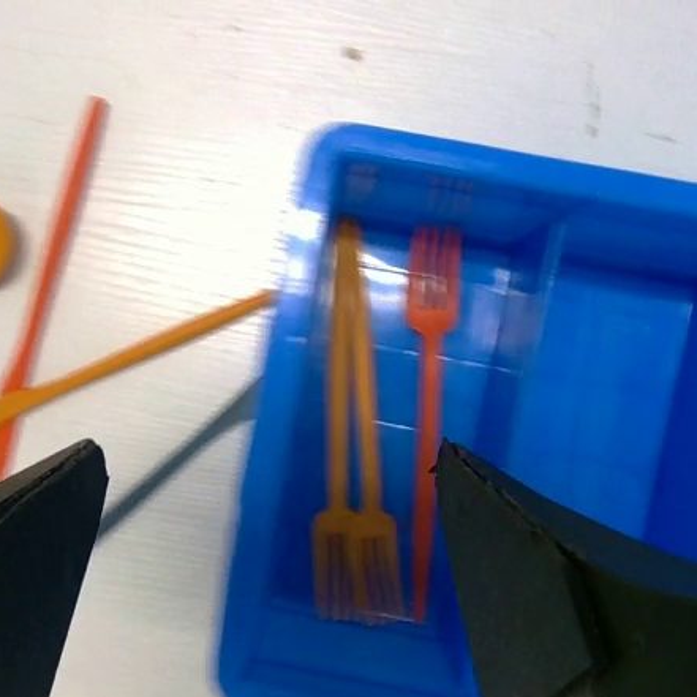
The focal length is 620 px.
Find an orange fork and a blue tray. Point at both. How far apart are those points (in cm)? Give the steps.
Orange fork: at (433, 267), depth ≈ 27.2 cm
Blue tray: at (623, 346), depth ≈ 27.5 cm
Gap in the image plane ≈ 9.2 cm
Depth gap = 27.5 - 27.2 = 0.3 cm
Straight-line distance = √(gap in the image plane² + depth gap²) = √(9.2² + 0.3²) = 9.2 cm
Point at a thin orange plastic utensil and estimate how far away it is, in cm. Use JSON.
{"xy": [2, 441], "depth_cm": 29.5}
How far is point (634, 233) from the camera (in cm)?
22.3
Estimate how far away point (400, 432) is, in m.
0.280
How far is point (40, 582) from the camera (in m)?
0.113
